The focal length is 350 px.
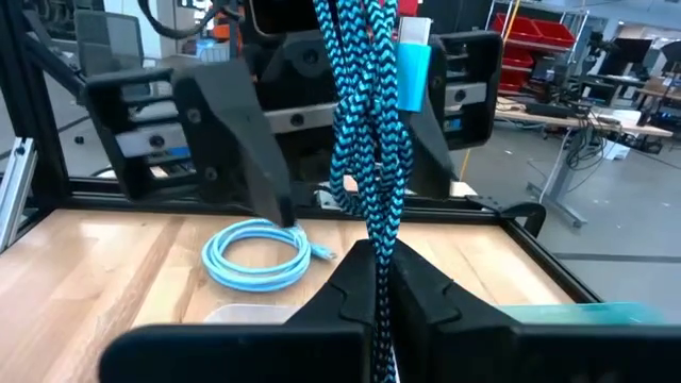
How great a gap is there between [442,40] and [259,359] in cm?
15.5

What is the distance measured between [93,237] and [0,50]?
0.797 ft

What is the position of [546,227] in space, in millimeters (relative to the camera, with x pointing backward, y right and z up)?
(-2594, 1548, -246)

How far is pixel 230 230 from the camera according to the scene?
1.565 feet

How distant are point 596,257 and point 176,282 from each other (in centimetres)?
268.4

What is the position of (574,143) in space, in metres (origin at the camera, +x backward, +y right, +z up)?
(-2.493, 1.692, 0.377)

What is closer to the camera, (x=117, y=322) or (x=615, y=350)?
(x=615, y=350)

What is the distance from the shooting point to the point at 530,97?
2.458 meters

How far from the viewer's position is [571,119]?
2256 millimetres

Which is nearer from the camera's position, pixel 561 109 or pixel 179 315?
pixel 179 315

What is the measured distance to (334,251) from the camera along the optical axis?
0.497 m

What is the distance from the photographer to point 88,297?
0.368m

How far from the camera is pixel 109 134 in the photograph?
14.0cm

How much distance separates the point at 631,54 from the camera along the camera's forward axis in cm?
402.4

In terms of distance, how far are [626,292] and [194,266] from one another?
2.454 meters

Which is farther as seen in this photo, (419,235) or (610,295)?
(610,295)

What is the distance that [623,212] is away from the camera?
118.20 inches
